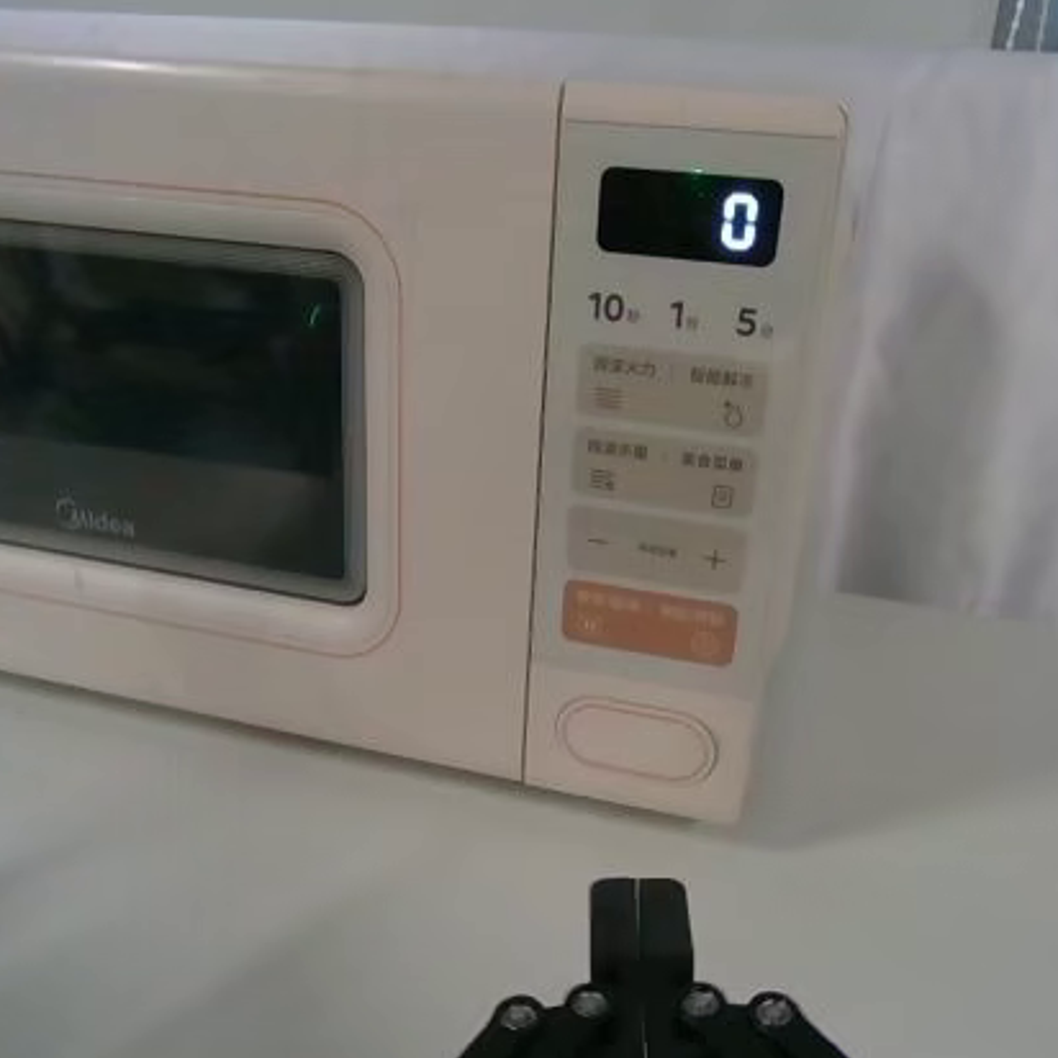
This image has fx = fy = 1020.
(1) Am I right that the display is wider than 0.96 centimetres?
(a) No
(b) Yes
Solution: (b) Yes
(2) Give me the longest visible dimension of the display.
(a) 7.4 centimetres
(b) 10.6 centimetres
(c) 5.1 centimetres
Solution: (c) 5.1 centimetres
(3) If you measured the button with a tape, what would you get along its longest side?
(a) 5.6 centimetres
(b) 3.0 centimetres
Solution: (a) 5.6 centimetres
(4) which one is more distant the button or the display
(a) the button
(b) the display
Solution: (a) the button
